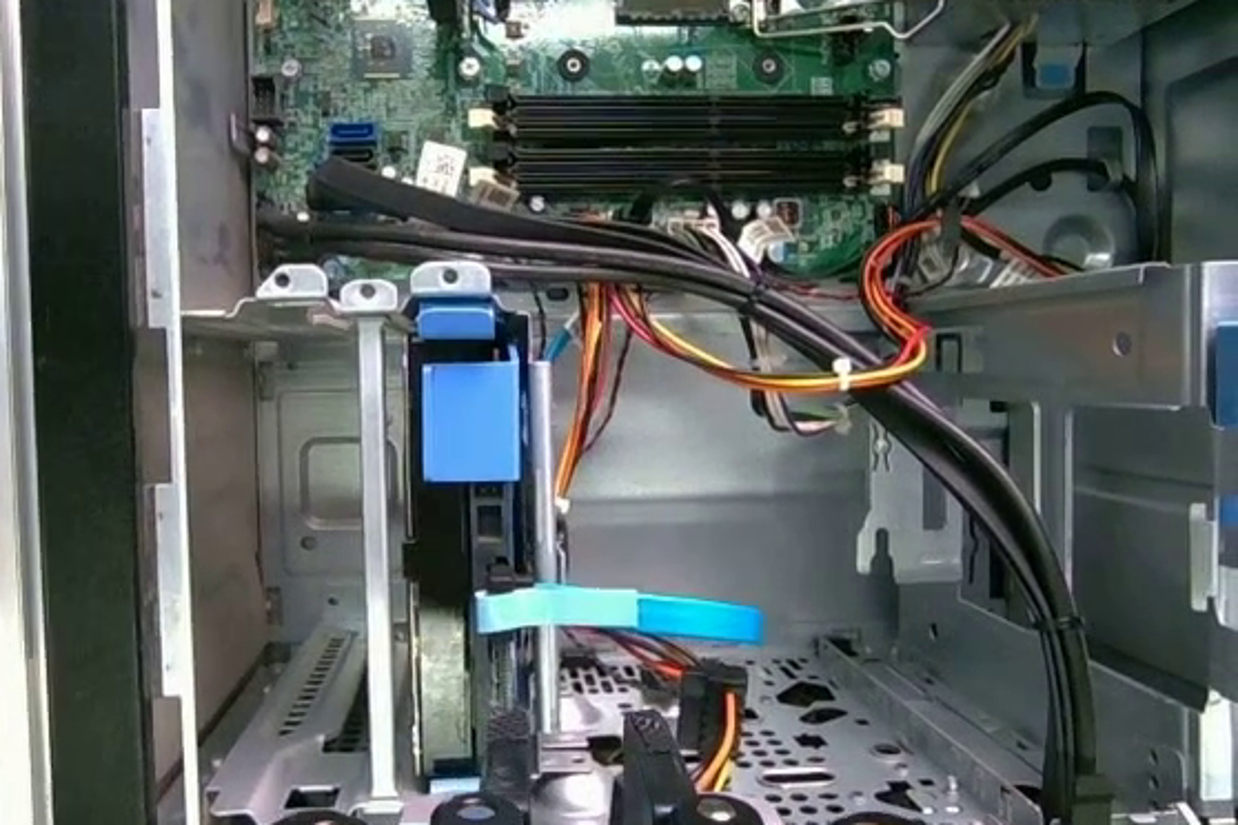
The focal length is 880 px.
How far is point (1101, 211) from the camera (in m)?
0.353
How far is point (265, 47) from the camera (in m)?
0.323
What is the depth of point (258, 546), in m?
0.335
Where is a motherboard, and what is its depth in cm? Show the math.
Location: (500, 32)
Edge pixels: (251, 67), (895, 67)
Apparent span = 895 - 251 = 644 px
Actual span ~ 24.4 cm
Depth = focal length * actual span / apparent span = 880 * 24.4 / 644 = 33.3 cm
